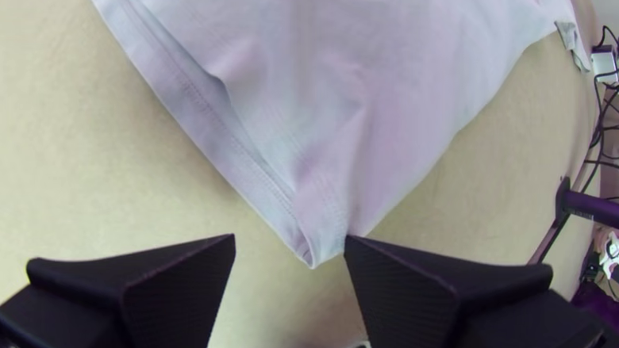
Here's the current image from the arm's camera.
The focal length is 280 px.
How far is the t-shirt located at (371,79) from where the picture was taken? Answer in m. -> 0.137 meters.
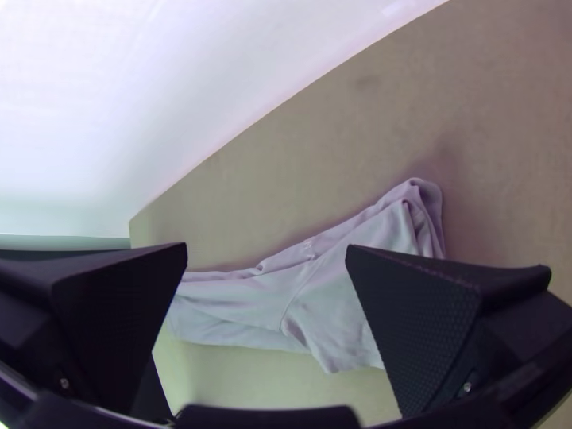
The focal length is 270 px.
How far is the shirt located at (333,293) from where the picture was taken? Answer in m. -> 0.313 meters.
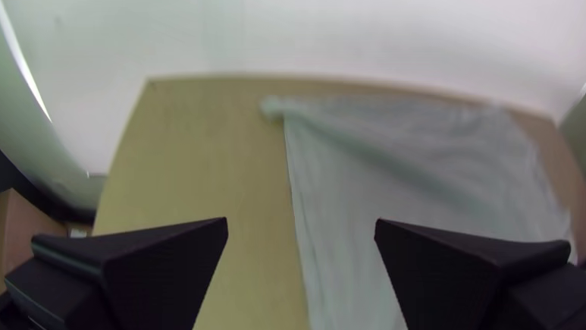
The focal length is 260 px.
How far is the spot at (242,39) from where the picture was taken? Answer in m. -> 0.442 meters.
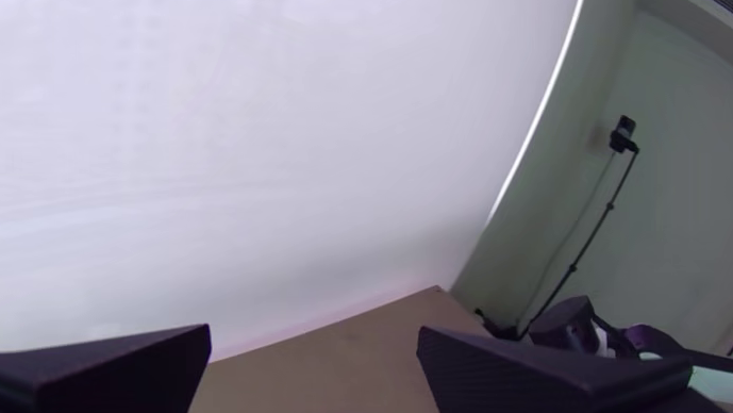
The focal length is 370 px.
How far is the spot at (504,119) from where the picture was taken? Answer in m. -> 0.770 meters.
